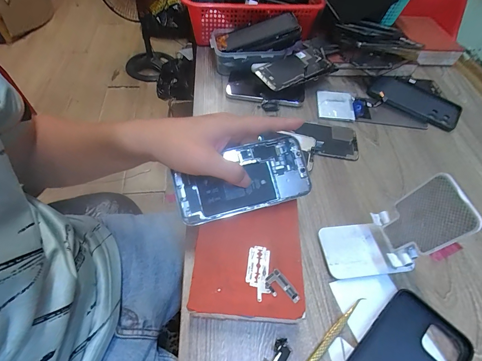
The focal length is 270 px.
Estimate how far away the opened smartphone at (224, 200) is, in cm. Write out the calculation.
Edges: (175, 196), (305, 162)
Actual size across the line of sight ~ 15.9 cm
Size in pixels = sqrt((305 - 175)**2 + (196 - 162)**2) = 134 px
Distance from the camera = focal length * actual size / size in pixels = 270 * 15.9 / 134 = 32.0 cm
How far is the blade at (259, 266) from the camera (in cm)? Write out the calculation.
Edges: (260, 246), (255, 287)
Actual size across the line of sight ~ 4.3 cm
Size in pixels = sqrt((260 - 255)**2 + (287 - 246)**2) = 41 px
Distance from the camera = focal length * actual size / size in pixels = 270 * 4.3 / 41 = 28.3 cm
